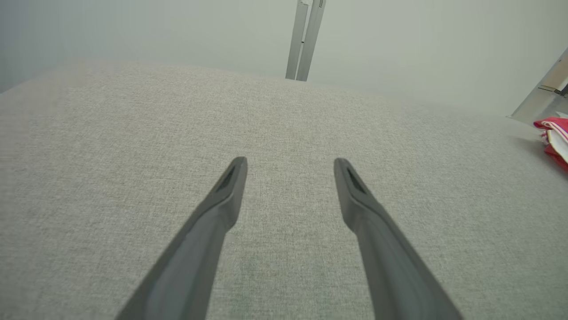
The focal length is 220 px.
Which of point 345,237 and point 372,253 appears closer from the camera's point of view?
point 372,253

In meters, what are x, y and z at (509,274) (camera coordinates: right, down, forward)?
(0.194, 0.110, 0.174)

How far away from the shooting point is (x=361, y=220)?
7.5cm

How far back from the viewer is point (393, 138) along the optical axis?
29.5 cm

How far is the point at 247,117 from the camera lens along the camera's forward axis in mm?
276

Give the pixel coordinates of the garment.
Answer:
(554,129)

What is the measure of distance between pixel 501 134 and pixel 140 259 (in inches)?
22.46

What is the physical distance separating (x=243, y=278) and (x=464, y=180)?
27.2 centimetres

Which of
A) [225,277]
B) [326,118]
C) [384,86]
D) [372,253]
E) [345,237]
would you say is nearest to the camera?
[372,253]

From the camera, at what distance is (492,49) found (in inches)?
28.84

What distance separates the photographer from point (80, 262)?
132 millimetres

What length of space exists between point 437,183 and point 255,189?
20.3cm

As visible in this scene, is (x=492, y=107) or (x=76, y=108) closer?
(x=76, y=108)

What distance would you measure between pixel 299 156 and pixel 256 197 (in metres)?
0.071

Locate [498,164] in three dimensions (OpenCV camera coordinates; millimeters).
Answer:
(304, 23, 296)

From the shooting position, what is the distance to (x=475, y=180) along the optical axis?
257 mm

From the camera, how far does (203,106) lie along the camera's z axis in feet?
0.927

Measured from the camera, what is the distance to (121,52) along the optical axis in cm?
66.5
